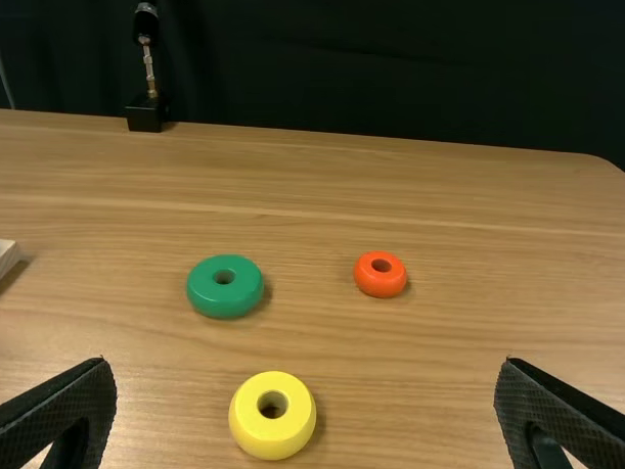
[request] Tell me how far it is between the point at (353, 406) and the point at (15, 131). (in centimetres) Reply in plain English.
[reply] From the point at (353, 406) to the point at (15, 131) it is 56.7 cm.
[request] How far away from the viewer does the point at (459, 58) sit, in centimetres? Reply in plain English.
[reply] The distance from the camera to the point at (459, 58) is 64.7 cm.
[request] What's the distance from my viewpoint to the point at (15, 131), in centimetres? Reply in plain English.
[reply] In this image, the depth of the point at (15, 131) is roughly 52.5 cm.
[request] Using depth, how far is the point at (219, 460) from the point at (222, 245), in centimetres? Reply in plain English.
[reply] From the point at (219, 460) to the point at (222, 245) it is 19.2 cm.
